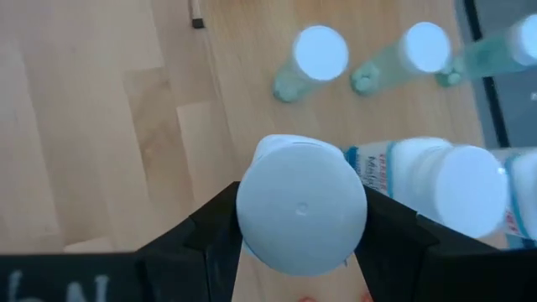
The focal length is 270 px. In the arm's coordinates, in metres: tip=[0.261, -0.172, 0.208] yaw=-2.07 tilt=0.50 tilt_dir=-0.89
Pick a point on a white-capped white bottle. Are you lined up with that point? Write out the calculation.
White-capped white bottle: at (299, 205)
Where the gripper would land: (295, 197)
Error right in the image ≈ -0.007 m
Error up in the image ≈ -0.002 m
Image right, in the arm's axes = (cos(yaw), sin(yaw)) = (cos(-2.07), sin(-2.07)) = (-0.479, -0.878)
Image up, in the arm's axes = (-sin(yaw), cos(yaw)) = (0.878, -0.479)
Move = error right × image right + error up × image up = -0.007 × (-0.479, -0.878) + (-0.002) × (0.878, -0.479) = (0.002, 0.007) m
New position = tip + move = (0.261, -0.172) + (0.002, 0.007) = (0.263, -0.165) m
Distance to move = √(0.002² + 0.007²) = 0.007 m
Lined up (within 0.02 m)? 0.007 < 0.02, so yes
